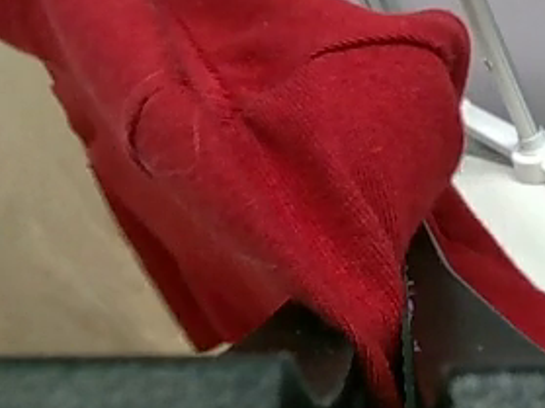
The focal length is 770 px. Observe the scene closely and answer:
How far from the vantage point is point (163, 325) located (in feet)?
2.45

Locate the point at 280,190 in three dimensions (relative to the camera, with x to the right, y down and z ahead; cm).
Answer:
(0.1, -0.2, 10.6)

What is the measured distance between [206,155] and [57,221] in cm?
58.1

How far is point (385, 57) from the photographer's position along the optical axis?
0.12m

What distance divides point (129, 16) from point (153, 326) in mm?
625

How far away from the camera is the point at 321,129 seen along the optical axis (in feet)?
0.36

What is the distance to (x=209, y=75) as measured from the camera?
0.400 feet

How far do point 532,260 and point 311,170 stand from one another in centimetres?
61.7

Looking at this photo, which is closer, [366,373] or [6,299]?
[366,373]

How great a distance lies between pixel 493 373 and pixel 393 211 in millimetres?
74

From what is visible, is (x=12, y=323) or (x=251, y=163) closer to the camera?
(x=251, y=163)

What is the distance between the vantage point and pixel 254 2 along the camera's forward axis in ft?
0.44

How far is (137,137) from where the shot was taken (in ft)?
0.39

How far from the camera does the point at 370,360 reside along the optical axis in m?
0.08

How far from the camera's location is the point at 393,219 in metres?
0.11

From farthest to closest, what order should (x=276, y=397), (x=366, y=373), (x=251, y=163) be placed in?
1. (x=251, y=163)
2. (x=366, y=373)
3. (x=276, y=397)

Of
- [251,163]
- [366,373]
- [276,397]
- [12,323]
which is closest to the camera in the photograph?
[276,397]

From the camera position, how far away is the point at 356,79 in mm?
117

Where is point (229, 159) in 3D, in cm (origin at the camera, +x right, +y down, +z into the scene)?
(-0.6, -0.6, 10.8)

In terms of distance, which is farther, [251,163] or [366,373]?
[251,163]

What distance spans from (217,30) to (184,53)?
1.1cm

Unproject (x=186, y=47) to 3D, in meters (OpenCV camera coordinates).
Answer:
(-0.014, -0.026, 0.127)

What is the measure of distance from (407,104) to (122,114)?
0.04 meters
